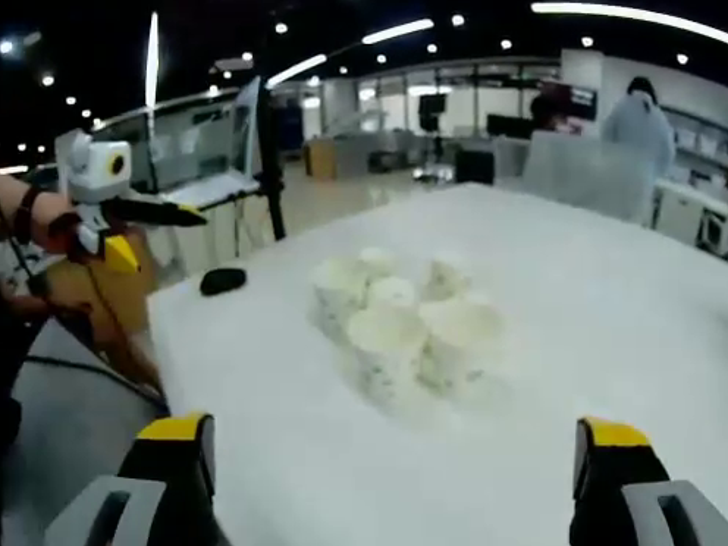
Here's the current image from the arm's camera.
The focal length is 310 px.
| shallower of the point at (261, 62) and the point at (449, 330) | the point at (449, 330) |
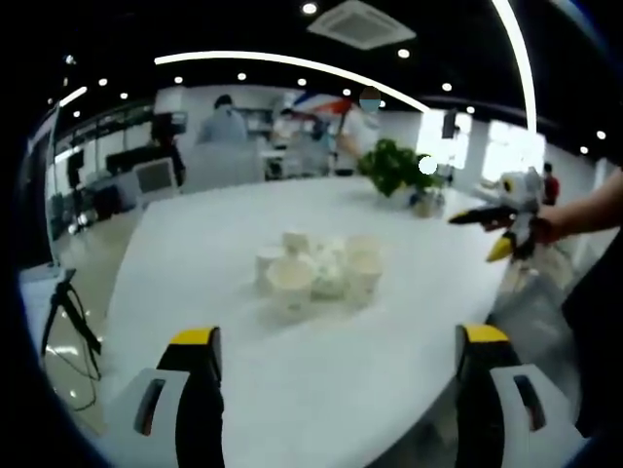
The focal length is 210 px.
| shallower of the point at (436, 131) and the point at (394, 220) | the point at (394, 220) |
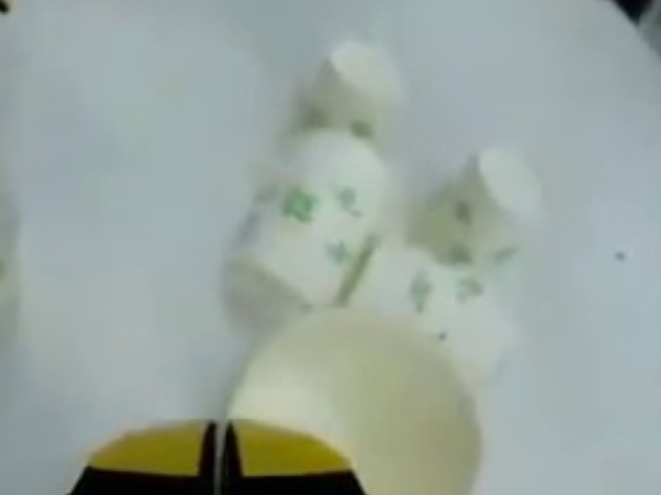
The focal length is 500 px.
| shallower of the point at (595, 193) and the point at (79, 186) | the point at (79, 186) |
